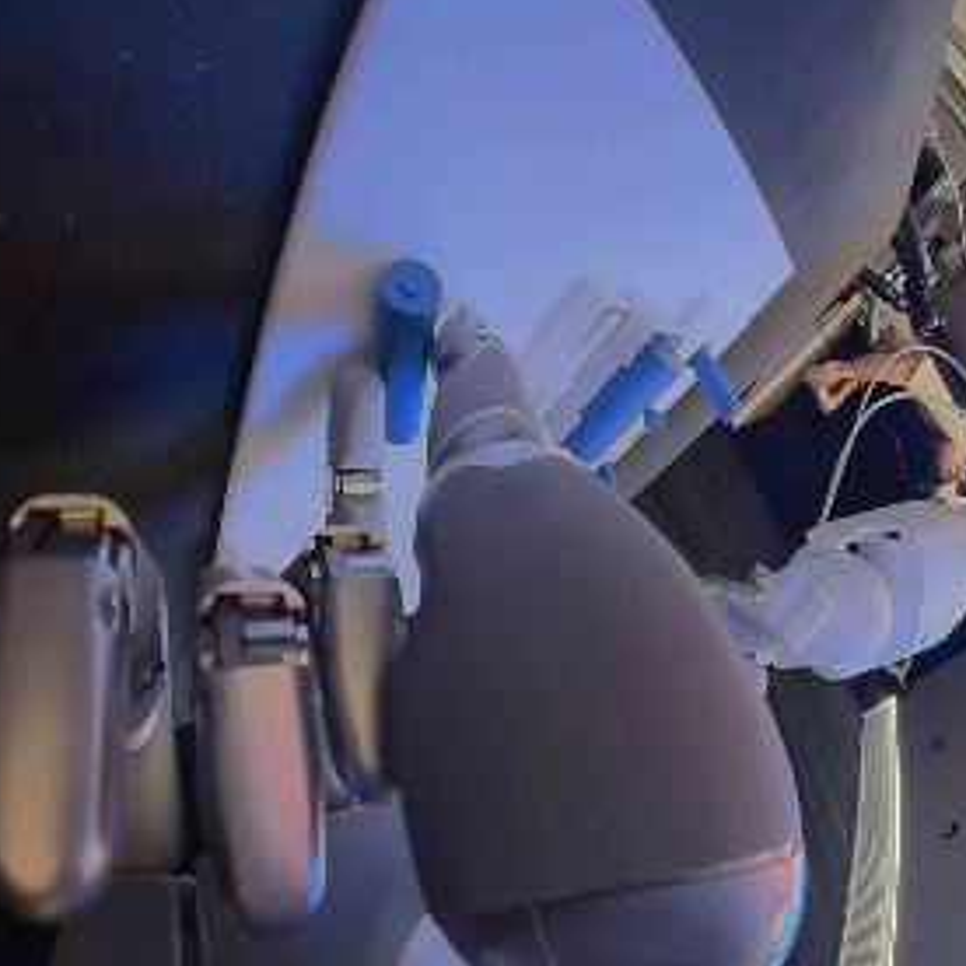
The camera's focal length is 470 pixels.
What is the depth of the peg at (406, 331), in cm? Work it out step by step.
Actual size ~ 4.7 cm
Edge pixels: (399, 443), (411, 261)
Apparent size = sqrt((411 - 399)**2 + (443 - 261)**2) = 182 px
Depth = focal length * actual size / apparent size = 470 * 4.7 / 182 = 12.1 cm
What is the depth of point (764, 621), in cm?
33.2
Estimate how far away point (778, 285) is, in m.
0.29
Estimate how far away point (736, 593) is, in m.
0.36
